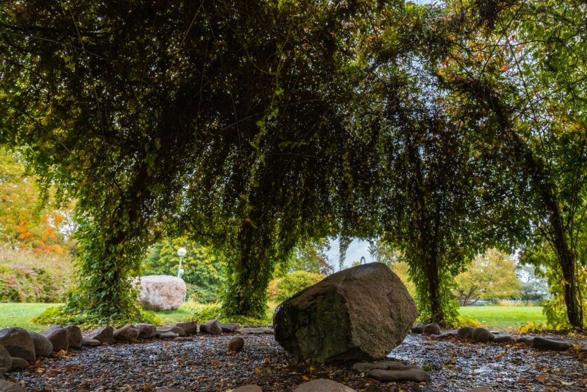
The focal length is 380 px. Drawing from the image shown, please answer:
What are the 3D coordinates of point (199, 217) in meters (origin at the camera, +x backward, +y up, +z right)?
(-4.60, -0.26, -1.11)

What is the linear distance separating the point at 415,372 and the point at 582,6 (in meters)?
3.63

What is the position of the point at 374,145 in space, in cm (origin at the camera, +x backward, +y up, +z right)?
(-485, 64, 104)

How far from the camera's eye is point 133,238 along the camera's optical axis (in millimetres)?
4791

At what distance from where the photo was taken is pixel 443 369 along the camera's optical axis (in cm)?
327

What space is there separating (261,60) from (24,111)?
6.19ft

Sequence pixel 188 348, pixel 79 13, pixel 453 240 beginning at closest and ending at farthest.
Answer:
pixel 79 13
pixel 188 348
pixel 453 240

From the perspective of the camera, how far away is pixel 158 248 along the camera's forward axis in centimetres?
1932

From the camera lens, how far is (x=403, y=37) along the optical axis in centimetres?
414

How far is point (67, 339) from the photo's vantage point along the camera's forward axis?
4.07 metres

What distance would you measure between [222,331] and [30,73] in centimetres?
400

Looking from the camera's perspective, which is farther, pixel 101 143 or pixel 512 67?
pixel 512 67

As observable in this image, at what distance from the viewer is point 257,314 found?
23.7 ft

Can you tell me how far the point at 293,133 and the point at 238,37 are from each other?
4.44ft

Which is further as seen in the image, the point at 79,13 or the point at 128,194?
the point at 128,194

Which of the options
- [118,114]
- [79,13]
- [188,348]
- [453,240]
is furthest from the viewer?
[453,240]

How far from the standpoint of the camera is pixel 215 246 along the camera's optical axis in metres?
5.68

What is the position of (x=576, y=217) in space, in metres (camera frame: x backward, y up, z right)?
(-5.07, -0.29, 3.89)

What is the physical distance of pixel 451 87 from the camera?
4823 mm

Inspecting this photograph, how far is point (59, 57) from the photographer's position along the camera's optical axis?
10.2 feet

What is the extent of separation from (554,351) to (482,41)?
11.7 feet

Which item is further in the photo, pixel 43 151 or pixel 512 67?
pixel 512 67

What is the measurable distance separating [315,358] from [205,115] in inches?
96.4
